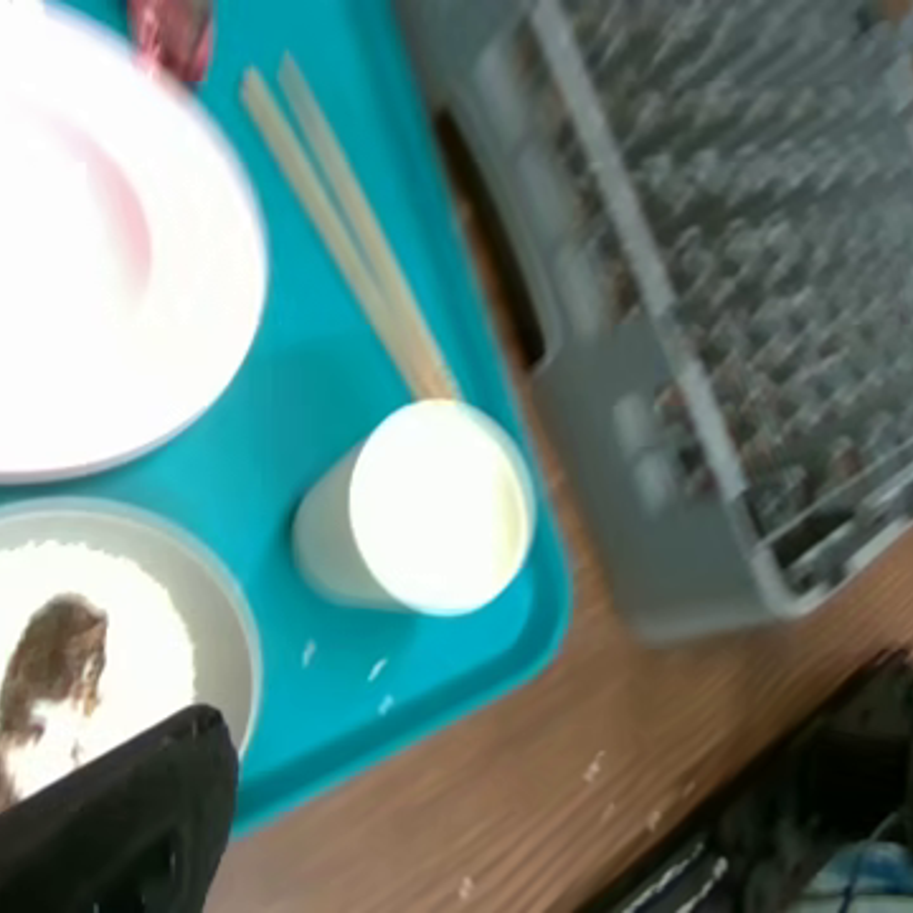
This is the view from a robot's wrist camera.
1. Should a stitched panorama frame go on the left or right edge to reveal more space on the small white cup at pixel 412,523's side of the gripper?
left
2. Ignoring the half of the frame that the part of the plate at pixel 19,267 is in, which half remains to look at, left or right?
right
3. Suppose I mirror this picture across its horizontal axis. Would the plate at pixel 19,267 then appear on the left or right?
left
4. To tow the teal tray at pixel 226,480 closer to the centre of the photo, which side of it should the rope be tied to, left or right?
right
